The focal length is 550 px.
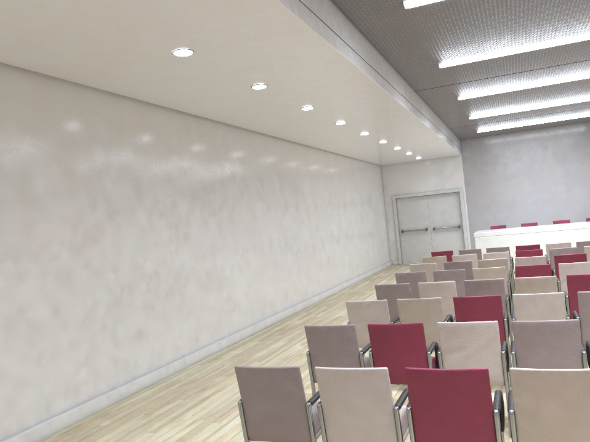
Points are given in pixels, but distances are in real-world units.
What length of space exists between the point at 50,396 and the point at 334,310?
620 centimetres

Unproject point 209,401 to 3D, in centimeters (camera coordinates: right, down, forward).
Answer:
(-90, 188, 573)

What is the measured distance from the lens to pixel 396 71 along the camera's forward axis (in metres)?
8.58

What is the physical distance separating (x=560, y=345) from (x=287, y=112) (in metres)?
5.67

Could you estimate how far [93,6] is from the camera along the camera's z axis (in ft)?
13.3

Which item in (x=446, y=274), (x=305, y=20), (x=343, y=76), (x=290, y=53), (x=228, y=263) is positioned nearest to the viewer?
(x=305, y=20)

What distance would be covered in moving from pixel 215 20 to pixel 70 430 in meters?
4.02

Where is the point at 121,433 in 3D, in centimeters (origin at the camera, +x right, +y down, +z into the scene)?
(-160, 195, 504)

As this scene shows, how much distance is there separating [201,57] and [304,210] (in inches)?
266

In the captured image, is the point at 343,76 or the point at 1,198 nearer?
the point at 1,198

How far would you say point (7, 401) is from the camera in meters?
4.87

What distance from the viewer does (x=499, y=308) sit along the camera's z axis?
205 inches

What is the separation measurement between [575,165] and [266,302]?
1203cm

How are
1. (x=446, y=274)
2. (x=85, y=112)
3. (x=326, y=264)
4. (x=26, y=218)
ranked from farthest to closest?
1. (x=326, y=264)
2. (x=446, y=274)
3. (x=85, y=112)
4. (x=26, y=218)

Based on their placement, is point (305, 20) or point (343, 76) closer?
point (305, 20)

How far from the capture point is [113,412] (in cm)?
569

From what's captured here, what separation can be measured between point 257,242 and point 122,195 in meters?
3.53

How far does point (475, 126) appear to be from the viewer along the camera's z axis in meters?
15.3

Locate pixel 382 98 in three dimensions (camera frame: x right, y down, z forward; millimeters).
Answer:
(1311, -1839, 8186)

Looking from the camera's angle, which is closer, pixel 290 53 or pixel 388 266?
pixel 290 53

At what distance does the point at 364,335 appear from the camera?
18.9 ft

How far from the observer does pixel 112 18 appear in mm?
4289

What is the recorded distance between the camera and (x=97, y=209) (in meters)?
6.12
